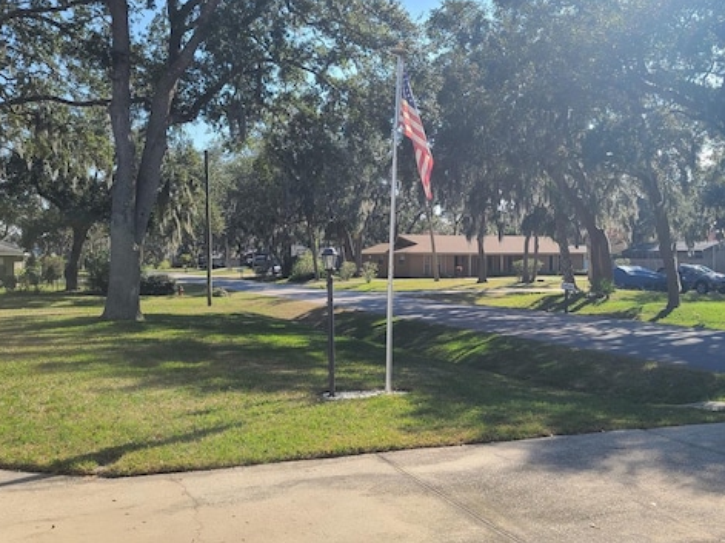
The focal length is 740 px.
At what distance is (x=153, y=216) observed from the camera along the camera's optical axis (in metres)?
36.0

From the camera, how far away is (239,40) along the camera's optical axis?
1764 cm

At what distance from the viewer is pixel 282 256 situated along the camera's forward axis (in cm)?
6735

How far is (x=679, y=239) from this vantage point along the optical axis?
70584 millimetres

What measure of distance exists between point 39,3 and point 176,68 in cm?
350

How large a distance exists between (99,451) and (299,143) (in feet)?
50.2

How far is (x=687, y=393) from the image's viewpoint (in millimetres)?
11127

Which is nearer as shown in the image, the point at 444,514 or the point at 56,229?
the point at 444,514

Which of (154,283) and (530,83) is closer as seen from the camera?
(530,83)

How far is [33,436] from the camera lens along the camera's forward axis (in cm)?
709

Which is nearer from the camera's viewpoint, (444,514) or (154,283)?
(444,514)

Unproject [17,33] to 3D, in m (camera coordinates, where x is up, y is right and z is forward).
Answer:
(6.02, -8.69, 18.86)

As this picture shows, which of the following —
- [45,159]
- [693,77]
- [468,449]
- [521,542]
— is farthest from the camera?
[45,159]

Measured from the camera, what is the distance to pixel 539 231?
4979cm

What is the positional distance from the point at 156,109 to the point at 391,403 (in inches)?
495

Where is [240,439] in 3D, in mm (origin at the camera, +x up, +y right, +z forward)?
(-1577, -1141, 6978)

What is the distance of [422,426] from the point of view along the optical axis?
7.61m

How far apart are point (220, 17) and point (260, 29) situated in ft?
4.43

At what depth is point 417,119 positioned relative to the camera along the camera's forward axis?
9.66 m

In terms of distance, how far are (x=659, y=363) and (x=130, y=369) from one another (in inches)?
355

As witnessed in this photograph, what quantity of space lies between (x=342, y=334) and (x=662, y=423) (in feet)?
49.7

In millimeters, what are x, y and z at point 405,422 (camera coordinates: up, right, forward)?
(-1602, 460, 7831)

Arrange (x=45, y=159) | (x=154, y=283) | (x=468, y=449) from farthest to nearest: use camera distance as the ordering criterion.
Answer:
1. (x=154, y=283)
2. (x=45, y=159)
3. (x=468, y=449)
